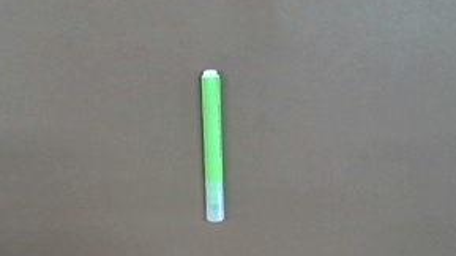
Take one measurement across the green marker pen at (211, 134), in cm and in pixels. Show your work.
Real size ≈ 13.4 cm
Endpoints: (210, 70), (214, 221)
Size in the image = √((214 − 210)² + (221 − 70)²) = 151 px
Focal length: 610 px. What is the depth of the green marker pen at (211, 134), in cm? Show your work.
Distance = focal length × real size ÷ size in the image = 610 × 13.4 ÷ 151 = 54.1 cm
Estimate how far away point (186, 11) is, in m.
0.517
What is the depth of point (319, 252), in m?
0.555
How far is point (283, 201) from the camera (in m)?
0.546
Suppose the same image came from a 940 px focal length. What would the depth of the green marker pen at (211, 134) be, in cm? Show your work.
Distance = focal length × real size ÷ size in the image = 940 × 13.4 ÷ 151 = 83.4 cm
